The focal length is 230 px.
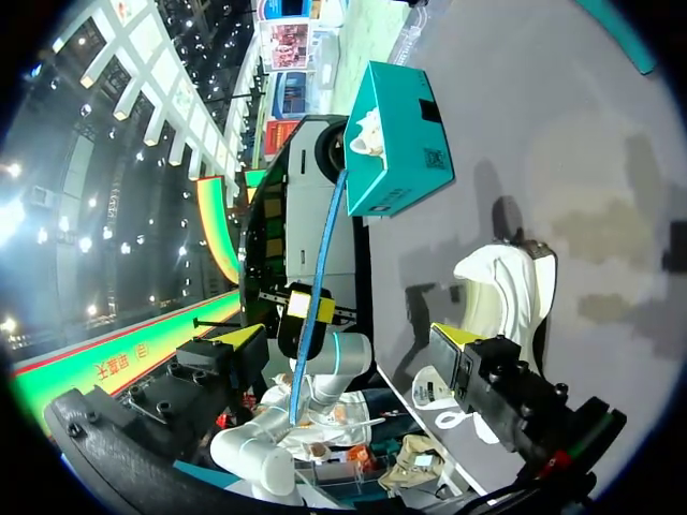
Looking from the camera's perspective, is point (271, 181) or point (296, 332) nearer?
point (296, 332)

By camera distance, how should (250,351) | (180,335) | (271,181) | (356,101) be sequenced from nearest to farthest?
(250,351) < (356,101) < (271,181) < (180,335)

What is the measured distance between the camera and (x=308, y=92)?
601.6cm

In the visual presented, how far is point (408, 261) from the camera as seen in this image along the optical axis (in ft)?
2.027

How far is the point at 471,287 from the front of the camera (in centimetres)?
24.8

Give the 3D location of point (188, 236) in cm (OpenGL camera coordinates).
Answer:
(-479.9, 31.6, -562.2)

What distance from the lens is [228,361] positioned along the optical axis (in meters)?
0.070

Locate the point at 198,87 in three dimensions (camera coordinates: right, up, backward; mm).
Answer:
(-4783, 5086, -4692)

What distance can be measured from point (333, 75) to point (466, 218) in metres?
6.441

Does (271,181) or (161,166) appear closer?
(271,181)

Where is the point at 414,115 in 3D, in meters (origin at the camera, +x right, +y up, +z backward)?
(0.130, 0.259, -0.380)

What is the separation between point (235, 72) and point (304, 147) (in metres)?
6.770

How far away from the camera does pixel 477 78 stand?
0.258 m

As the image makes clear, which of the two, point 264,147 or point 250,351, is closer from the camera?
point 250,351

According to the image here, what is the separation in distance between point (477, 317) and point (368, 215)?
1.657 ft

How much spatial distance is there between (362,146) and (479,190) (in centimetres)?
42.2

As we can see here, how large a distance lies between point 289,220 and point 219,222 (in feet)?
14.388

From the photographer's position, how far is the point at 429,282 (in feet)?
1.649

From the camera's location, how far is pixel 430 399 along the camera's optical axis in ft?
0.613

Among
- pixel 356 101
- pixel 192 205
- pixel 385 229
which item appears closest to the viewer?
pixel 356 101

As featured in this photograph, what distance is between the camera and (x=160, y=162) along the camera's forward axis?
4230 mm

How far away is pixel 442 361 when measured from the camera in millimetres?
91

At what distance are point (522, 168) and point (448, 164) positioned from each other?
6.74 inches
